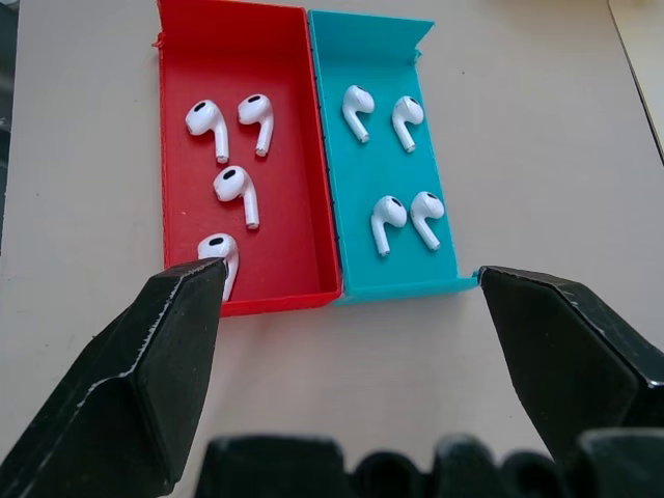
Q1. Along the viewing direction, how far away is the surface at (23,70) (centimetres)? Digits only.
A1. 19.6

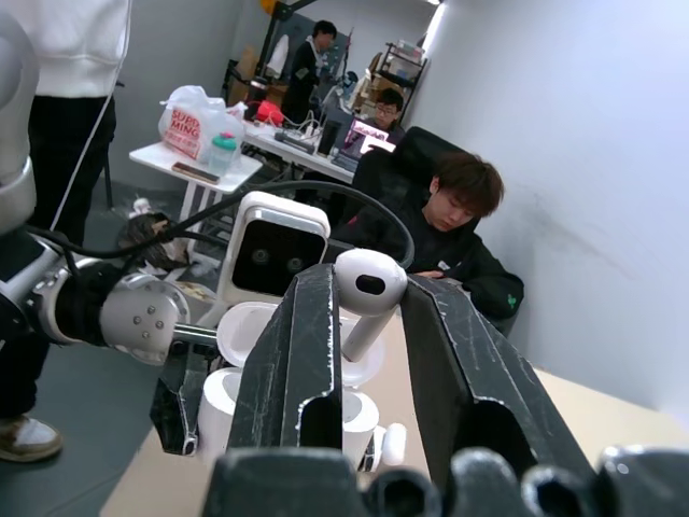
Q2. Along the viewing direction, how far away is the surface at (321,291) (centimetres)? Digits only.
A2. 8.0

